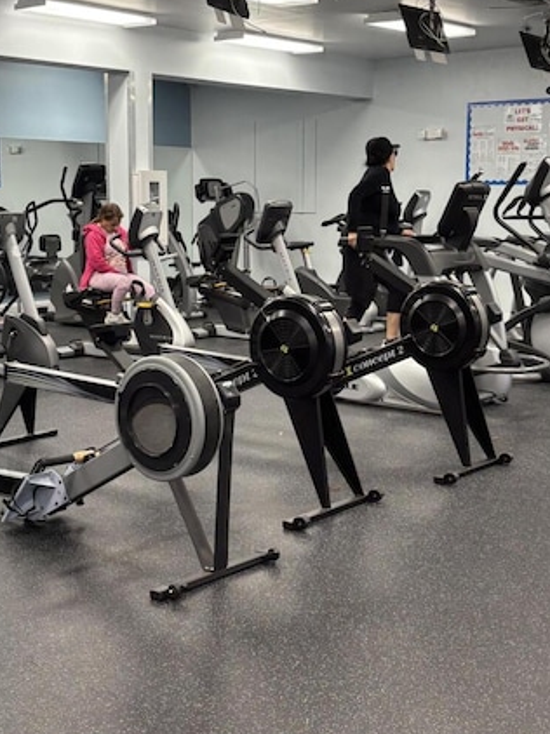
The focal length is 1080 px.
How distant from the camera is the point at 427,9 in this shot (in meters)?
8.21

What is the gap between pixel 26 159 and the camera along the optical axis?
34.3 ft

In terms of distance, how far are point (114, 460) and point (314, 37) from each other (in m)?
7.23

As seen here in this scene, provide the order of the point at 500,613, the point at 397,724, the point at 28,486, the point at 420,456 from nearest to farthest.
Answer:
the point at 397,724 < the point at 500,613 < the point at 28,486 < the point at 420,456

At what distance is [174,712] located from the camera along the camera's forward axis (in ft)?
9.55

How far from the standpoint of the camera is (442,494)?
494cm

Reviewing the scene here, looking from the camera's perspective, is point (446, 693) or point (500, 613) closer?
point (446, 693)

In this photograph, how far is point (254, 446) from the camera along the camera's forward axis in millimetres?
5920

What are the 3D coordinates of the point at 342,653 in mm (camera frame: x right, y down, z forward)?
(201, 851, 3273)

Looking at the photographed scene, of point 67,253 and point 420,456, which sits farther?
point 67,253

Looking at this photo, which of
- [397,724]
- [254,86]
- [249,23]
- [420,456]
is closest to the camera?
[397,724]

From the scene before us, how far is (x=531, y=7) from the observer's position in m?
8.44

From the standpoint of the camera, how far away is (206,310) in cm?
1052

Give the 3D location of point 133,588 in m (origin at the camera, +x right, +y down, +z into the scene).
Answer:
(-0.49, 0.77, 3.81)

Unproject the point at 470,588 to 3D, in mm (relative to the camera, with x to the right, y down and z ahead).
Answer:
(681, 767, 3791)

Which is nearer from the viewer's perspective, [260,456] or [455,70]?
[260,456]

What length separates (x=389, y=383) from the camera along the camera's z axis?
6.79m

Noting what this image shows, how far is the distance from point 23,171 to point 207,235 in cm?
223

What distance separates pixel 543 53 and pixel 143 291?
11.6ft

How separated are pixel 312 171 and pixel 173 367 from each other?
9.33 metres

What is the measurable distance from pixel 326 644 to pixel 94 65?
734 centimetres

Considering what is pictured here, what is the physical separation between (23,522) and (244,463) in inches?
53.9

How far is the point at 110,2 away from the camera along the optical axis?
8.39m
